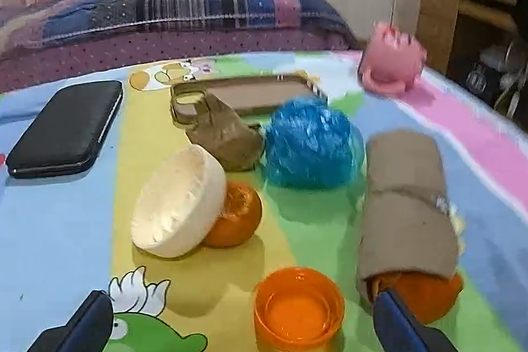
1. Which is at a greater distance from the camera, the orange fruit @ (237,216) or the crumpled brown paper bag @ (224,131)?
crumpled brown paper bag
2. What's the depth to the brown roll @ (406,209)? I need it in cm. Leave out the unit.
15.7
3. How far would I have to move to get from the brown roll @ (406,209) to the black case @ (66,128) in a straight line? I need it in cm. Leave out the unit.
26.9
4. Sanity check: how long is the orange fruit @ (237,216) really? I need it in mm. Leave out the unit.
34
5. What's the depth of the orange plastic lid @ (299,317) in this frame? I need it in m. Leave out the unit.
0.151
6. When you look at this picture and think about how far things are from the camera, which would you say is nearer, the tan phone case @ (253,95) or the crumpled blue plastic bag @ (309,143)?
crumpled blue plastic bag
